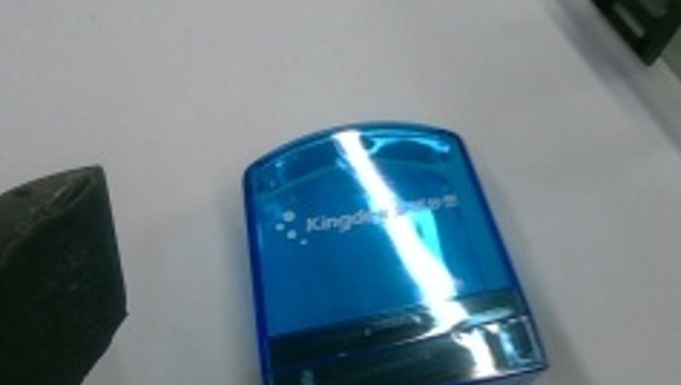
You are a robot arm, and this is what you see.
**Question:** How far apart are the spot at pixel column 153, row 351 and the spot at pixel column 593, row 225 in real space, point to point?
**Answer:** A string stretched from the spot at pixel column 153, row 351 to the spot at pixel column 593, row 225 would measure 4.0 inches.

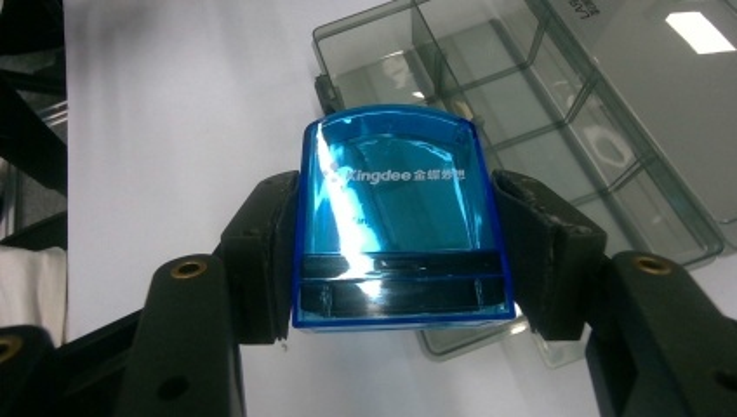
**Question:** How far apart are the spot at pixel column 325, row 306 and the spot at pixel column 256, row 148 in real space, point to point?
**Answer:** A string stretched from the spot at pixel column 325, row 306 to the spot at pixel column 256, row 148 would measure 7.7 inches.

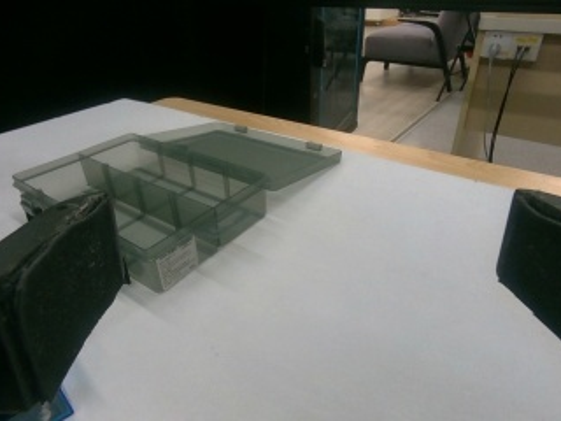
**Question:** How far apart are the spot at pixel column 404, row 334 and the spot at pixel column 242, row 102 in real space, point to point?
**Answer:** A string stretched from the spot at pixel column 404, row 334 to the spot at pixel column 242, row 102 would measure 52.7 inches.

